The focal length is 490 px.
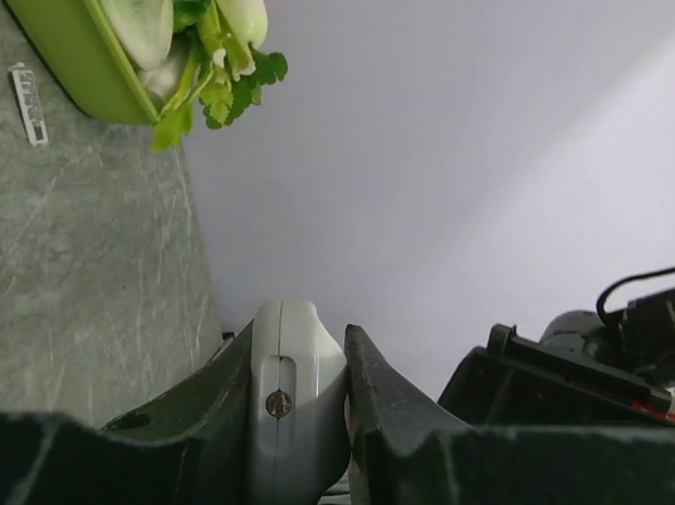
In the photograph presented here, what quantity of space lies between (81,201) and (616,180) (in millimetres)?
746

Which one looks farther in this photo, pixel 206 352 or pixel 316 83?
pixel 316 83

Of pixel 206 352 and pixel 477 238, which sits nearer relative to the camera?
pixel 206 352

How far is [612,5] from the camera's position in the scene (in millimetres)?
726

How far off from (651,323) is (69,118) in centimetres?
48.9

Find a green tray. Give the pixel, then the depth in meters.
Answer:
(63, 39), 0.393 meters

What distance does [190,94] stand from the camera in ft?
1.52

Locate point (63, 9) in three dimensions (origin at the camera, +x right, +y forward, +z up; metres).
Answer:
(-0.206, 0.373, 0.183)

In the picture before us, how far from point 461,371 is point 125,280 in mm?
380

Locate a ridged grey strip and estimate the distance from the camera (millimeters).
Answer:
(30, 102), 389 millimeters

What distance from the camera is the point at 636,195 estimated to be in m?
0.78

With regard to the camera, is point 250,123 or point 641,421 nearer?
point 641,421

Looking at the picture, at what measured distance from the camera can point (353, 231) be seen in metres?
0.79

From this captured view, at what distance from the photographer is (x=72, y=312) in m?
0.41

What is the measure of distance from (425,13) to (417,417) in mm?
771

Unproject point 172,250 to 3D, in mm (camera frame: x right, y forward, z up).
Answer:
(-216, 644, 2)

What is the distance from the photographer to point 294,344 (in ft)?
0.33

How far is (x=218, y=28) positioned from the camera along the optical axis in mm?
485

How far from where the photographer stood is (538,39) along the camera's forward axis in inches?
29.04
